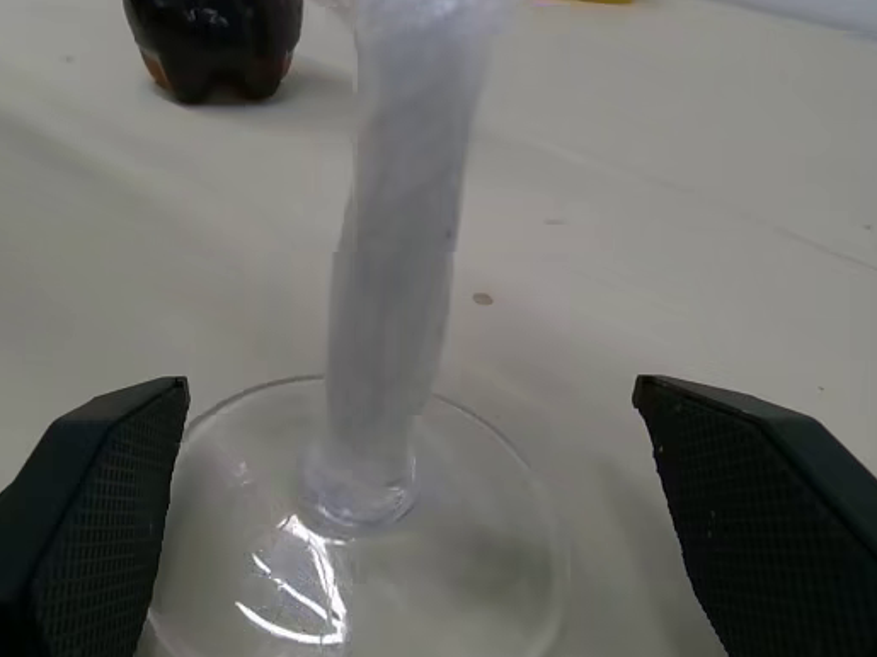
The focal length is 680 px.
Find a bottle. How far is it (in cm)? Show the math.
Position in the image: (213, 0)
Edge pixels: (126, 14), (302, 14)
Size in pixels = 302 - 126 = 176 px
True size: about 6.4 cm
Distance from the camera = focal length * true size / size in pixels = 680 * 6.4 / 176 = 24.7 cm
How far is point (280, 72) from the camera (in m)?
0.265
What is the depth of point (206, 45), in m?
0.245
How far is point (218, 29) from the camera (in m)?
0.242
